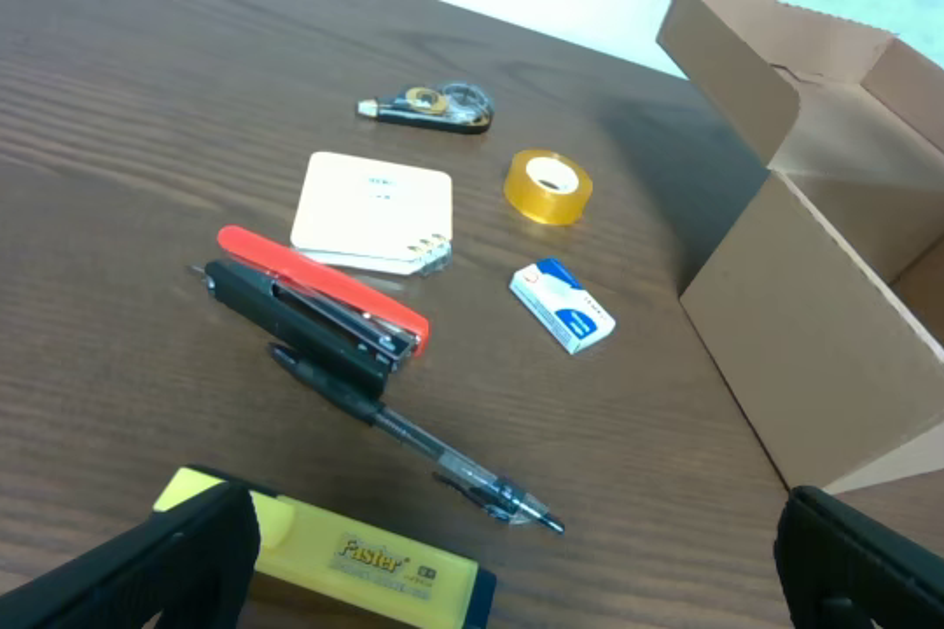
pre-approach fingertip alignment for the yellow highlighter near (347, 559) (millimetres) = 55 to the left, 85 down
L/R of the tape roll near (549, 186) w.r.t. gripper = right
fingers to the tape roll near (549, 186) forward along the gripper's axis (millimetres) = 291
